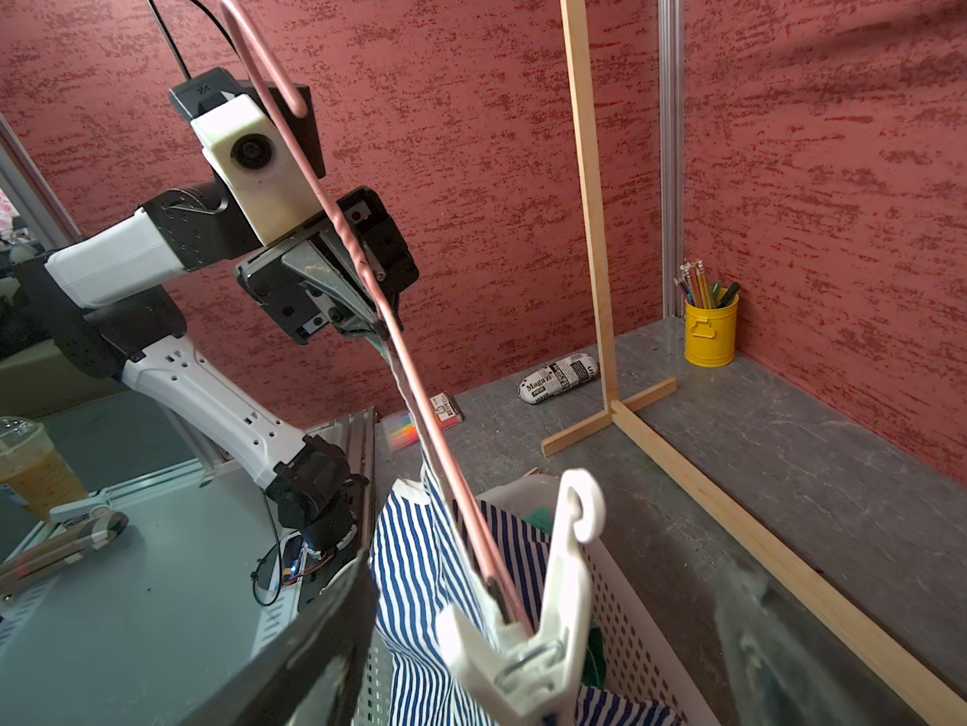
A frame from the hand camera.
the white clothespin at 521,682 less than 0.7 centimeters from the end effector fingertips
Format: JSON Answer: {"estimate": false}
